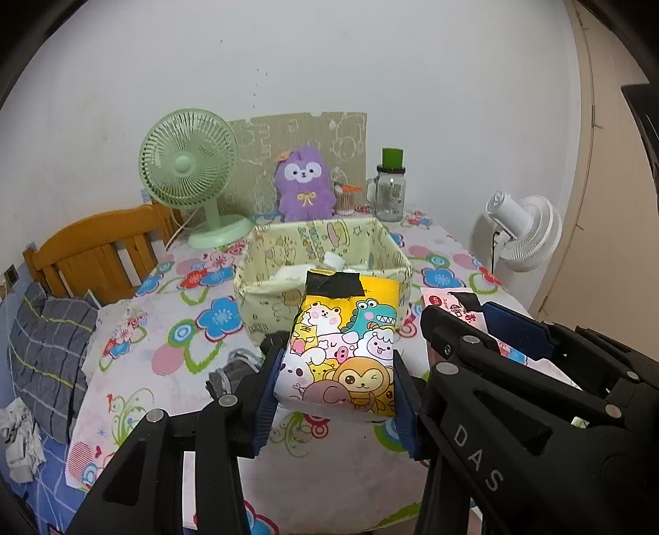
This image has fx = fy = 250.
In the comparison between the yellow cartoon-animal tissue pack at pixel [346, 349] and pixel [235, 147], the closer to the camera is the yellow cartoon-animal tissue pack at pixel [346, 349].
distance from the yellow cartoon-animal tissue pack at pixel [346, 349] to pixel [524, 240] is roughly 0.84 m
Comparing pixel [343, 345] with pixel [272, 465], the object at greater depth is pixel [272, 465].
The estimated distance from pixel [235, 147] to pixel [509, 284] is 1.32 m.
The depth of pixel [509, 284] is 1.08 m.
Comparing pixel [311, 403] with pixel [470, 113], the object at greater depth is pixel [470, 113].
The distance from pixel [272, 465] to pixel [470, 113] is 0.98 m.
